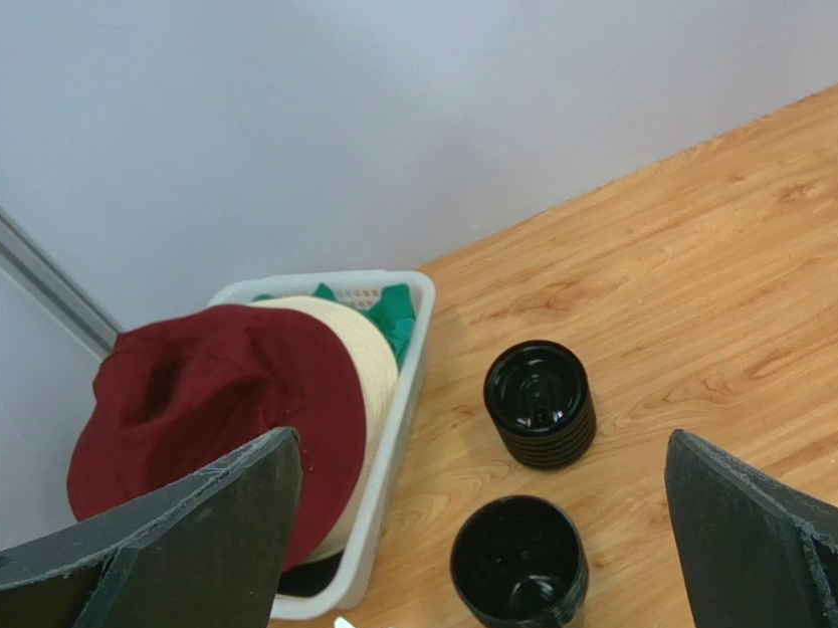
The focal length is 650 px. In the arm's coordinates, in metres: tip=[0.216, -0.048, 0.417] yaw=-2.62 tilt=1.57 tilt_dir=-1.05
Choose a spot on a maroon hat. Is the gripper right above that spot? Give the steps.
Maroon hat: at (227, 373)
Spot straight below the gripper: below the picture
Offset right in the picture ~ -0.233 m
Offset up in the picture ~ 0.208 m
Picture right, in the arm's axes = (cos(yaw), sin(yaw)) = (cos(-2.62), sin(-2.62)) = (-0.867, -0.498)
Picture up, in the arm's axes = (-sin(yaw), cos(yaw)) = (0.498, -0.867)
Move = offset right * picture right + offset up * picture up = -0.233 * (-0.867, -0.498) + 0.208 * (0.498, -0.867) = (0.306, -0.064) m
Goal = tip + move = (0.216, -0.048) + (0.306, -0.064) = (0.522, -0.112) m
Distance to move = sqrt(0.306**2 + (-0.064)**2) = 0.313 m
Lined up (within 0.02 m)? 0.313 >= 0.02, so no
